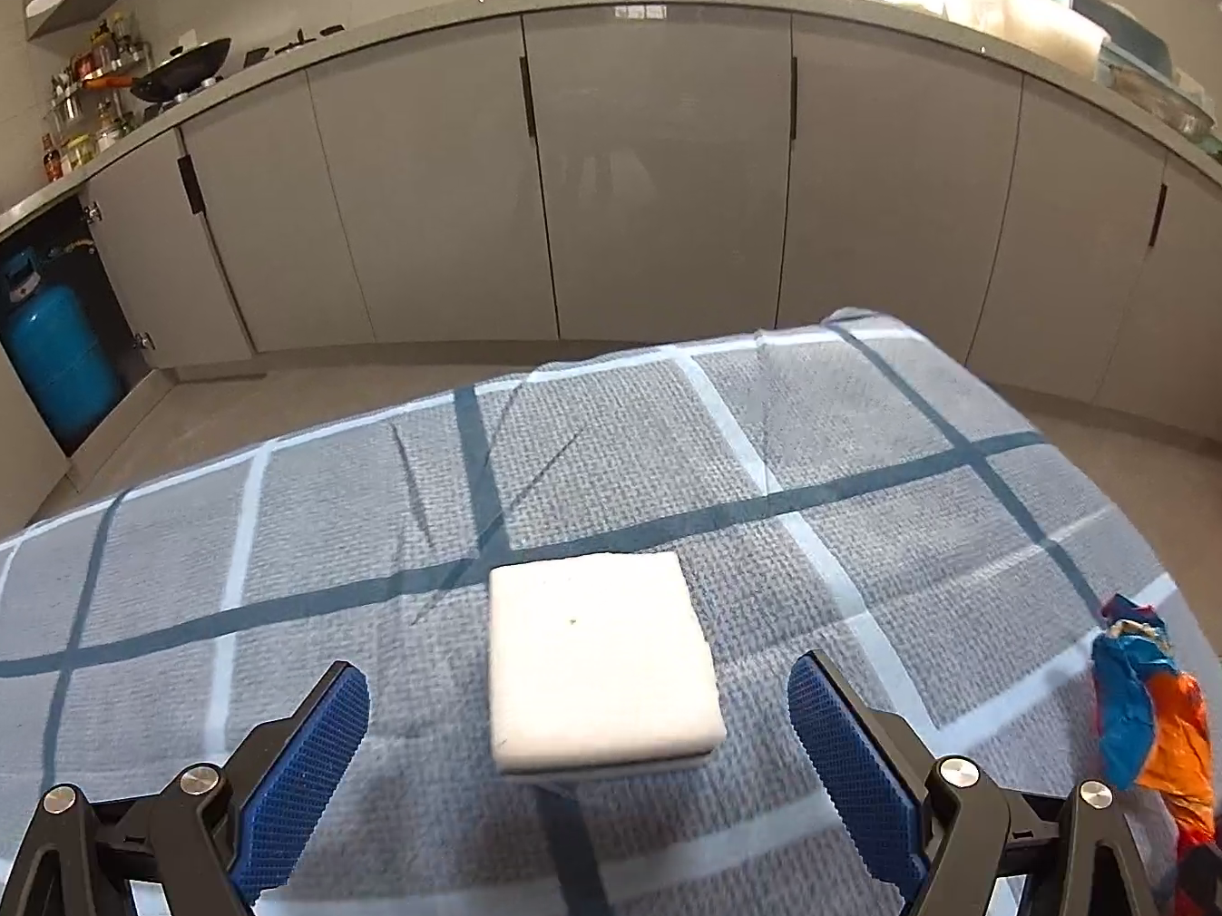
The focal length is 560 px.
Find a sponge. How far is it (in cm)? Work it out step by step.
Pixel: (599, 657)
Edge pixels: (486, 679), (711, 652)
Span in the image = sqrt((711 - 486)^2 + (679 - 652)^2) = 227 px
Real span: about 5.6 cm
Distance = focal length * real span / span in the image = 560 * 5.6 / 227 = 13.8 cm
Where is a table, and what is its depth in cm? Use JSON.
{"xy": [125, 602], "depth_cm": 18.8}
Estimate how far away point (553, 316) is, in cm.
106.1
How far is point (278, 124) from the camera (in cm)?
80.0
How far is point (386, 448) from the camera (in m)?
0.23
